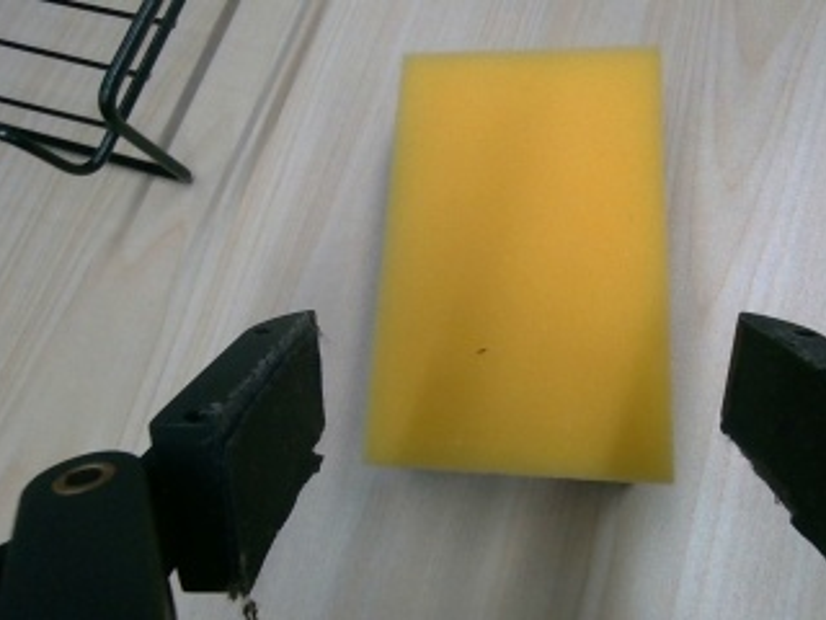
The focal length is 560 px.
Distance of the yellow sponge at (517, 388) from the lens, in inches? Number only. 5.0
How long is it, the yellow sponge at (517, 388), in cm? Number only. 10.7
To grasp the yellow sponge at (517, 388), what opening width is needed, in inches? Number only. 2.6
